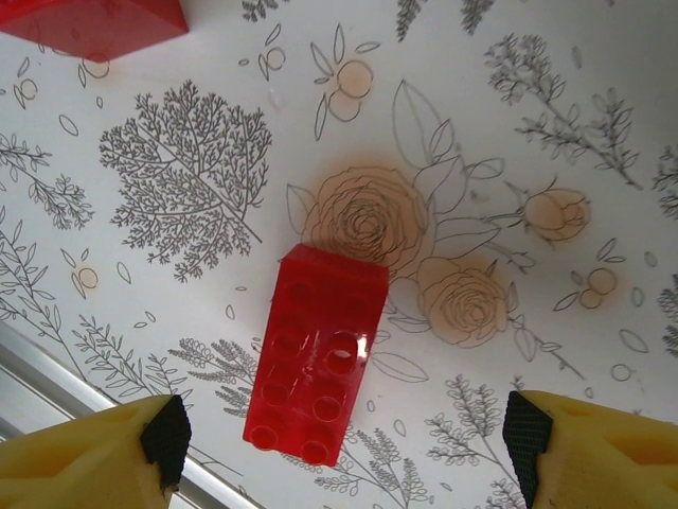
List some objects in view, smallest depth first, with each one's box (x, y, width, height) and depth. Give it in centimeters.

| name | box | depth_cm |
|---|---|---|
| red toy brick | [0, 0, 189, 62] | 10.6 |
| red toy brick | [244, 245, 145, 221] | 11.7 |

